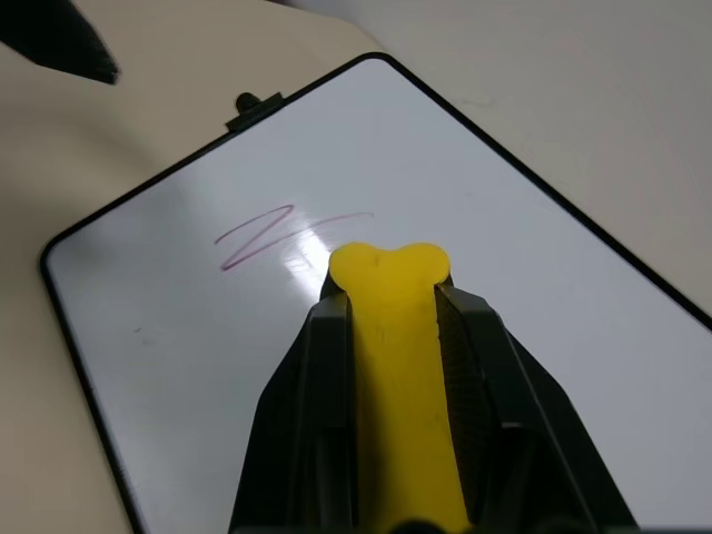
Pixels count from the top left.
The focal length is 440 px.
### Quick one: depth of the eraser at <392, 366>? A rough figure will do.
about 9 cm

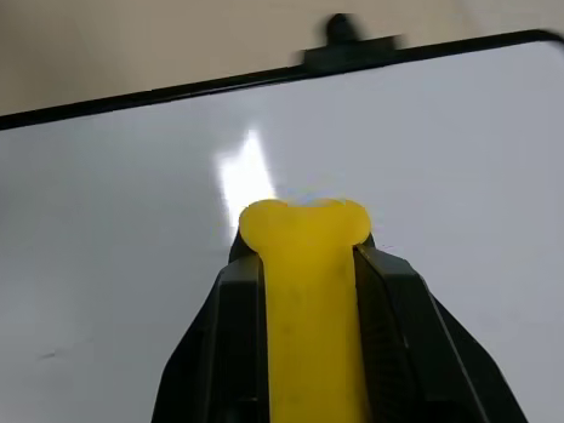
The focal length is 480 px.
### Quick one: depth of the yellow eraser at <305, 337>? A rough figure will do.
about 9 cm

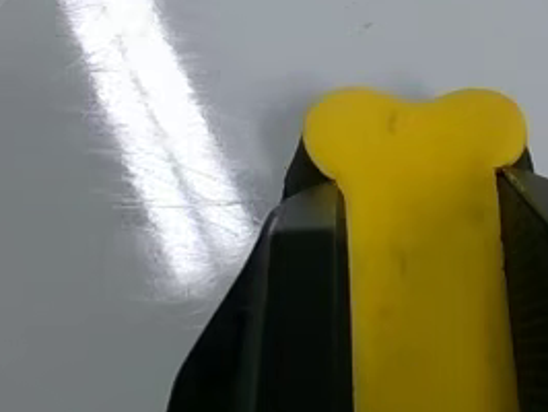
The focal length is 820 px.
### Quick one: depth of the eraser at <417, 324>? A rough figure will do.
about 9 cm

